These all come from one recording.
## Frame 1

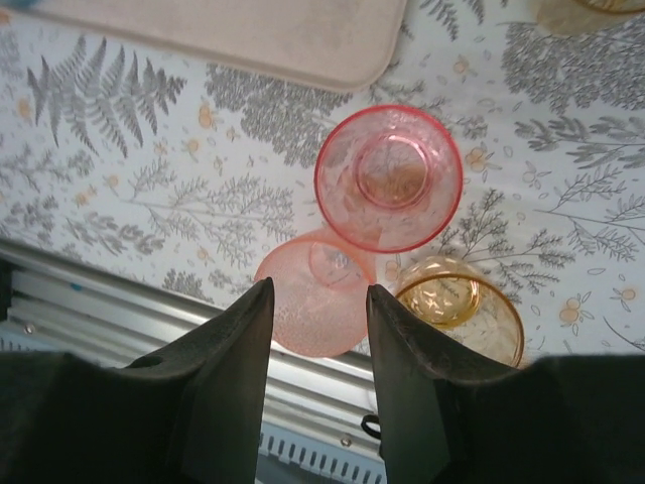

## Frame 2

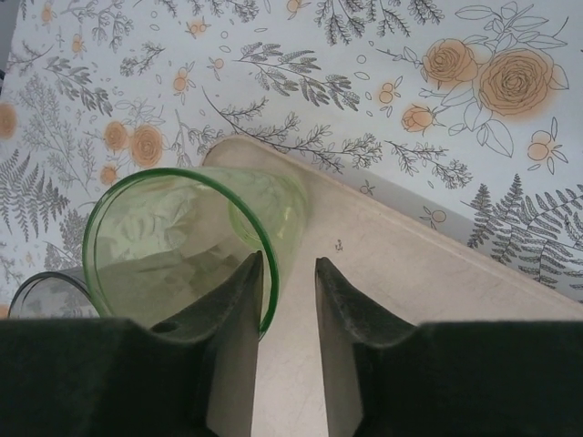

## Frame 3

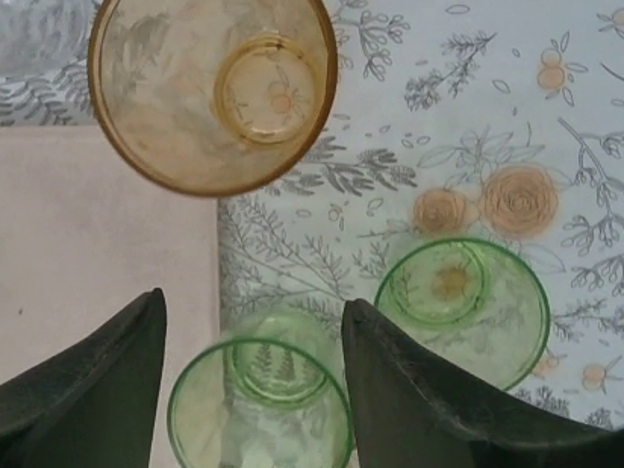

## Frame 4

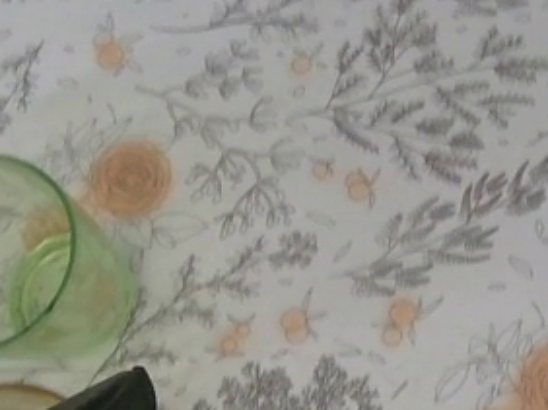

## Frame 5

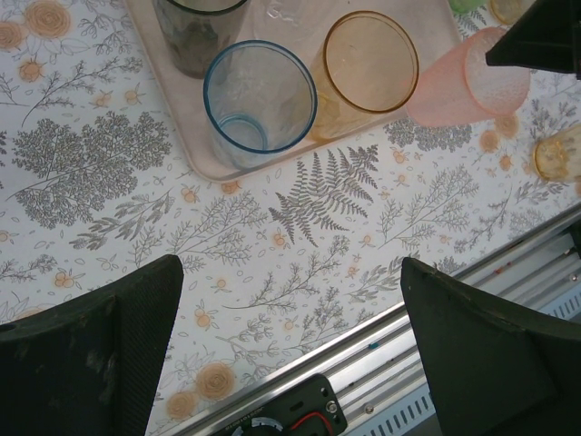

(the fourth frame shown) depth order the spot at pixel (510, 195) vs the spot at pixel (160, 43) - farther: The spot at pixel (160, 43)
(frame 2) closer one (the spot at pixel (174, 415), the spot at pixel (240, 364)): The spot at pixel (174, 415)
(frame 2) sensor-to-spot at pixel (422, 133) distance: 23.5 centimetres
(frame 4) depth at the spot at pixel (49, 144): 38.9 centimetres
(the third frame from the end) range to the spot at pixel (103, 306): 34.9 centimetres
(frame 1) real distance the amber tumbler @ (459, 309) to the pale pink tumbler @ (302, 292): 14.8 centimetres
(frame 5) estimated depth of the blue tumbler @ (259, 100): 34.4 centimetres
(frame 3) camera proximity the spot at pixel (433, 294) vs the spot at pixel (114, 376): The spot at pixel (114, 376)
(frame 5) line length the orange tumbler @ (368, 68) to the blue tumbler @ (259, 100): 10.6 centimetres
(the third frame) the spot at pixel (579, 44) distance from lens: 31.2 centimetres
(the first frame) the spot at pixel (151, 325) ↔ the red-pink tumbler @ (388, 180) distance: 26.9 centimetres
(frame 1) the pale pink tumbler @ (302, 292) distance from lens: 24.1 centimetres
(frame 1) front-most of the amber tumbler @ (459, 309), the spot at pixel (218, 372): The spot at pixel (218, 372)
